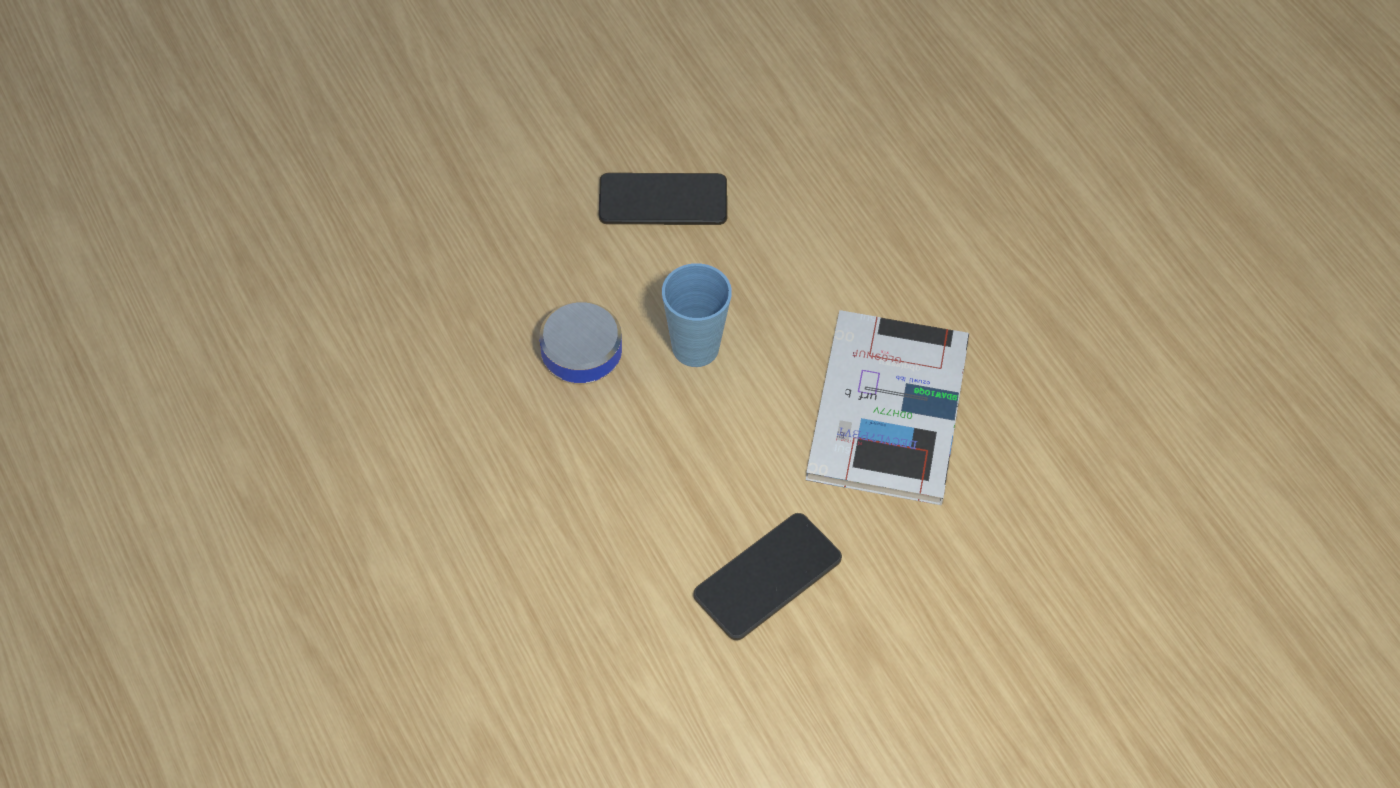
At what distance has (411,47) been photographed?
87.59 inches

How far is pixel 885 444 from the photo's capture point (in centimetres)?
192.9

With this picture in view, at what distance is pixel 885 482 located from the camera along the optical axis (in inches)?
75.02

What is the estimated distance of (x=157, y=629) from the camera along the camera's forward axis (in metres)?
1.828

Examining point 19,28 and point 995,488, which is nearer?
point 995,488

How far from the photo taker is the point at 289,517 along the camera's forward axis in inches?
74.57

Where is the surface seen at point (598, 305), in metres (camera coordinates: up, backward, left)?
(0.092, -1.993, 0.106)

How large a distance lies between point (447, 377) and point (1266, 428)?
846 millimetres

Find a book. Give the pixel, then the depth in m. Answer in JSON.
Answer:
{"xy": [888, 408], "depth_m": 1.952}

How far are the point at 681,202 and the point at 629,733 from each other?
24.33 inches

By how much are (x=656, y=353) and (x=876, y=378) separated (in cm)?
23.1

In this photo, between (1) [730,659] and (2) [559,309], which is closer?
(1) [730,659]

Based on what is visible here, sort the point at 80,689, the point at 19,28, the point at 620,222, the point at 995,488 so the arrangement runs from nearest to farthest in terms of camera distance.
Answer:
the point at 80,689 → the point at 995,488 → the point at 620,222 → the point at 19,28

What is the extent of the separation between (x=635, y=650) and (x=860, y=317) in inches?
17.36

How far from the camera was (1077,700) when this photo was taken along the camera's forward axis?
5.909ft

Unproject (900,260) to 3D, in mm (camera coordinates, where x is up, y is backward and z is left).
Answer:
(145, -2071, -217)

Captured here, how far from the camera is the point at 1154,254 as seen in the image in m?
2.079

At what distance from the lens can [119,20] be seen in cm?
224.2

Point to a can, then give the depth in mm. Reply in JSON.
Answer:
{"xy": [581, 342], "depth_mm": 1967}
